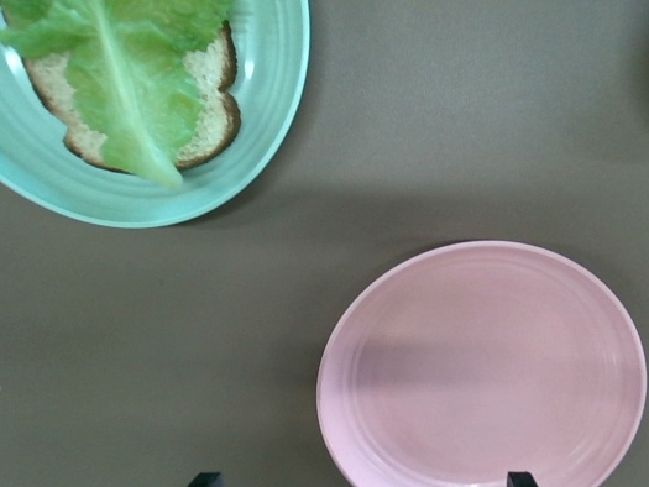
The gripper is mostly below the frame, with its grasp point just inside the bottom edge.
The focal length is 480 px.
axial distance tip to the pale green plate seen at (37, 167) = 103 mm
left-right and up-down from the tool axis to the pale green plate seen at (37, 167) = 184 mm left, then 126 mm up
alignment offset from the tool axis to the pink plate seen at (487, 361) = 68 mm right, then 12 mm up
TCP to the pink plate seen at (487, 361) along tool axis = 142 mm
